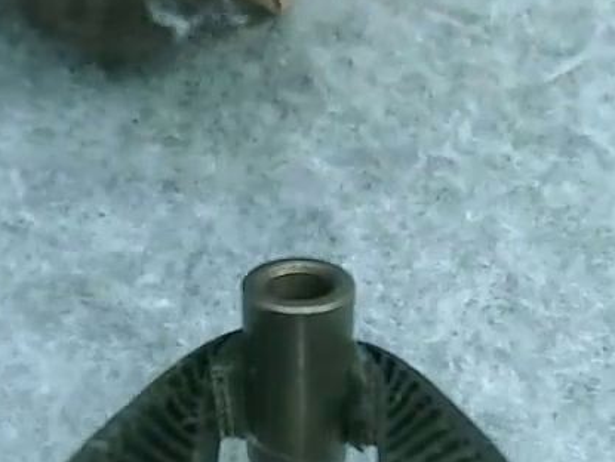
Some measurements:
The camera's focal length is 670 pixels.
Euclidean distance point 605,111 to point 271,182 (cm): 7.7
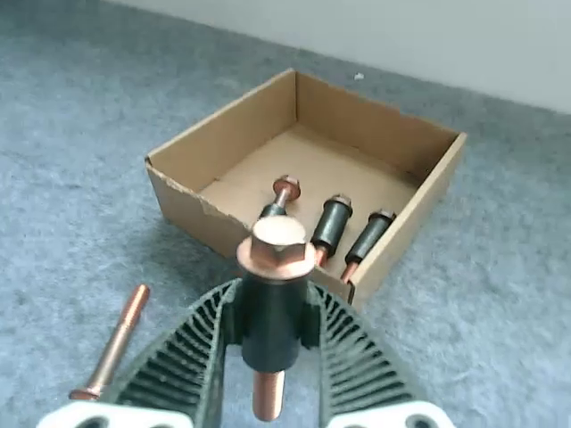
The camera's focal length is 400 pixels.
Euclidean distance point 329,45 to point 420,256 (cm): 29.5
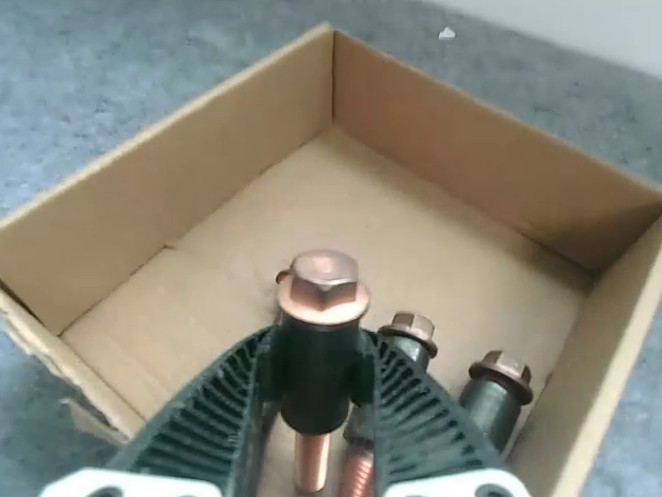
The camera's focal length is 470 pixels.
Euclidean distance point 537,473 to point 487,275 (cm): 8.6
